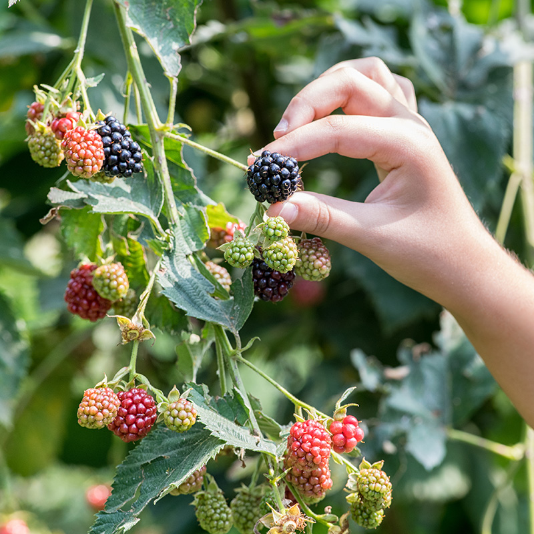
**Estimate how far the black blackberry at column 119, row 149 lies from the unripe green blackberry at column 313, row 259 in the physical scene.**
9.5 centimeters.

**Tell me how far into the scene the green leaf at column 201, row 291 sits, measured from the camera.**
36.9 centimeters.

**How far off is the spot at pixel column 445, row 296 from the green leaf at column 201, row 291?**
11.9 centimeters.

